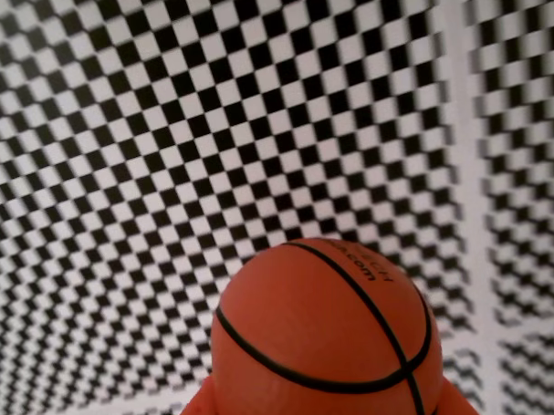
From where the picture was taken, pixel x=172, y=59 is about 10.7 cm away.
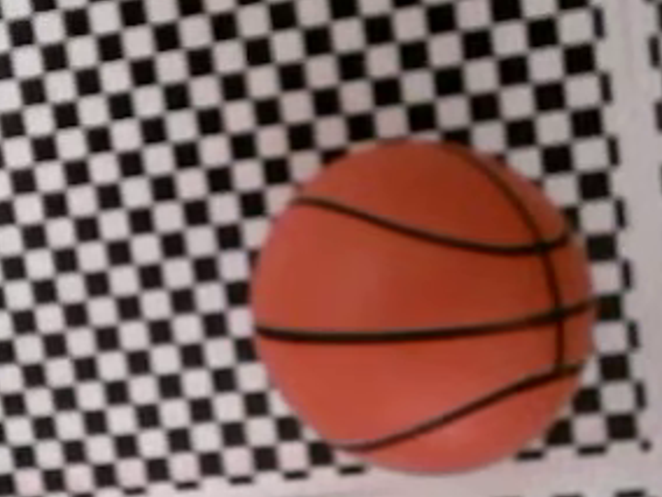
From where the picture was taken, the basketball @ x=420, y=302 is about 13.4 cm away.
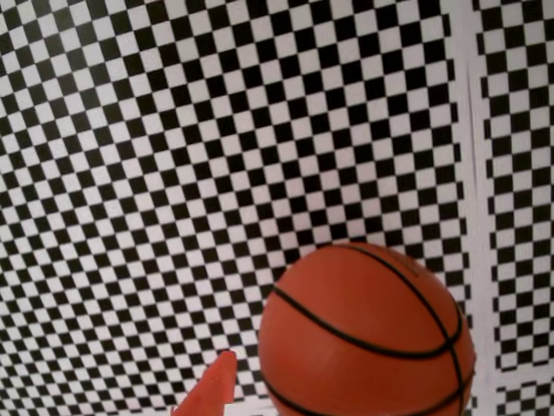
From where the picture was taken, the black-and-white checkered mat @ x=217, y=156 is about 11.8 cm away.
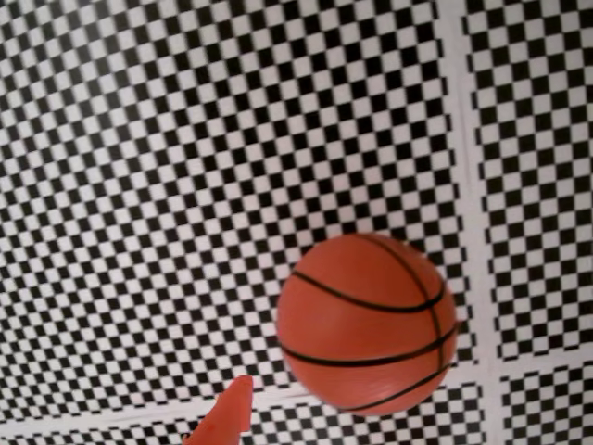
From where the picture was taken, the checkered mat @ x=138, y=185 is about 15.1 cm away.
